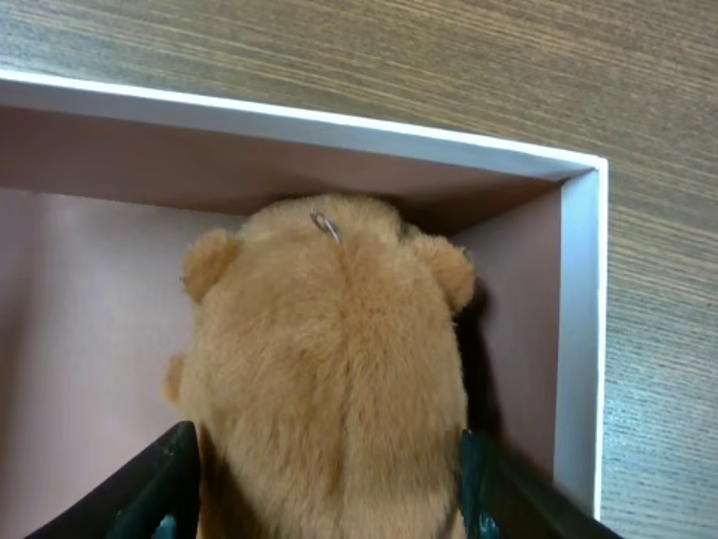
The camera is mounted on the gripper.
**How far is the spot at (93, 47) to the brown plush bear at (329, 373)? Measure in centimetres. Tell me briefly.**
About 15.8 cm.

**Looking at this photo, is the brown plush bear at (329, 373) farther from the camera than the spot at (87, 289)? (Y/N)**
N

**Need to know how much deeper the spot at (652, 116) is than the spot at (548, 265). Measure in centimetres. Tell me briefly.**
Around 9.9 cm, I think.

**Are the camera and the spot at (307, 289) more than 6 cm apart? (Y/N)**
Y

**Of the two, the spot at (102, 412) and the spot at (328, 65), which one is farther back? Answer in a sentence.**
It's the spot at (328, 65).

